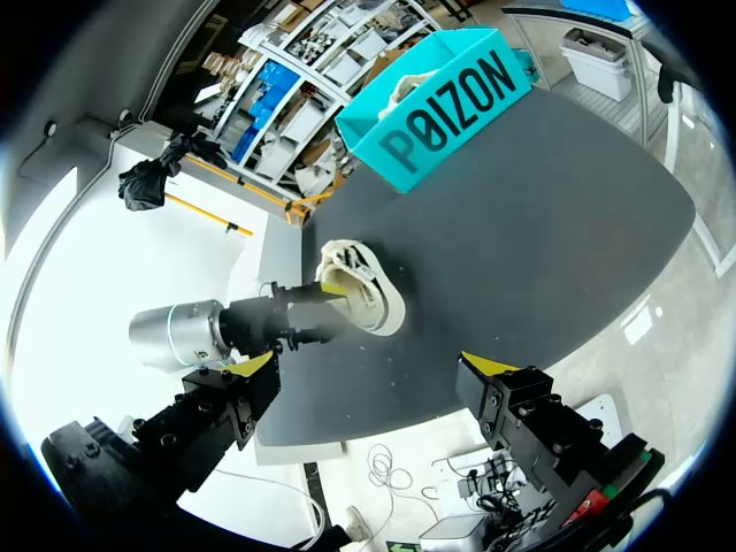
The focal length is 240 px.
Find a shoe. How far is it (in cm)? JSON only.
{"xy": [372, 304], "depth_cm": 39.1}
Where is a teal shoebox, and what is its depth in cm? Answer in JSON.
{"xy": [478, 79], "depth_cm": 30.6}
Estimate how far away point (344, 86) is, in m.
1.662
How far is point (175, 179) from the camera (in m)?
1.636
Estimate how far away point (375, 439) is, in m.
1.149
